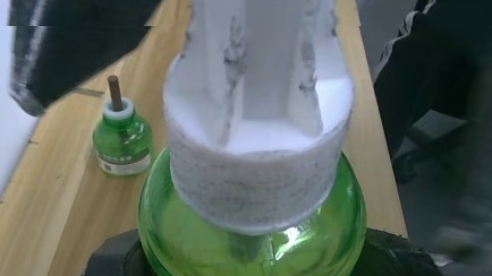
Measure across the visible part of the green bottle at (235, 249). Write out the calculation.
Physical span ≈ 3.7 cm
Edges: (141, 246), (359, 253)
Apparent span = √((359 − 141)² + (253 − 246)²) = 218 px
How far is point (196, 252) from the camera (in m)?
0.072
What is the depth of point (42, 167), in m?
0.341
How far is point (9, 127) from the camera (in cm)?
33.0
